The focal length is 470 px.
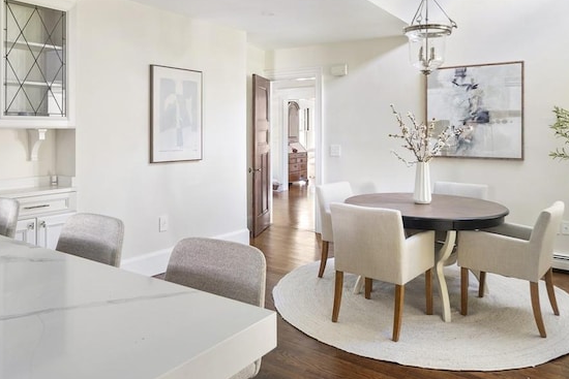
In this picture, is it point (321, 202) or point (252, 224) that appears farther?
point (252, 224)

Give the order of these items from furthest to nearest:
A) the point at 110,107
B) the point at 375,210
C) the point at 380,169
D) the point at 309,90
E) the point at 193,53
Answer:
the point at 309,90 > the point at 380,169 > the point at 193,53 > the point at 110,107 > the point at 375,210

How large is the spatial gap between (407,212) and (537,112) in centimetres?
201

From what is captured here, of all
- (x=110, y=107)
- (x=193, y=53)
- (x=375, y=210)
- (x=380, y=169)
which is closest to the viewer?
(x=375, y=210)

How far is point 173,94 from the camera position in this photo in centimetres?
419

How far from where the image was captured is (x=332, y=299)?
11.2 ft

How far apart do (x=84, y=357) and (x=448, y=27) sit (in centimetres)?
312

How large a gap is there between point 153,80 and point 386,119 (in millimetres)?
2535

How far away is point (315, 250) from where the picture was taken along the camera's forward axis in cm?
502

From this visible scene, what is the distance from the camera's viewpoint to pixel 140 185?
4007 mm

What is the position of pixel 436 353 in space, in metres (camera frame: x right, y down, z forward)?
(0.84, 0.92, 2.57)

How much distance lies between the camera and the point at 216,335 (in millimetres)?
914

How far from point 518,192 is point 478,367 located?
241 cm

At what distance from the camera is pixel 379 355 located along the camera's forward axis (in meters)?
2.57

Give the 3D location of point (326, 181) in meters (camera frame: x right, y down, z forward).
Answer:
(0.51, -0.10, 5.68)

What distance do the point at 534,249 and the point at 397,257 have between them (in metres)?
0.80

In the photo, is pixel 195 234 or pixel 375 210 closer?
pixel 375 210

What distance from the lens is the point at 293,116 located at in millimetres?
12041

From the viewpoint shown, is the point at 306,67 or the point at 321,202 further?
the point at 306,67

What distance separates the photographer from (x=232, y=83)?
4853mm

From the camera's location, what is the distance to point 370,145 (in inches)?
208

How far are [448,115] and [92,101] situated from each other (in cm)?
329

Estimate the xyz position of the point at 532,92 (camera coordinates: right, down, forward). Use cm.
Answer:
(225, -88, 417)
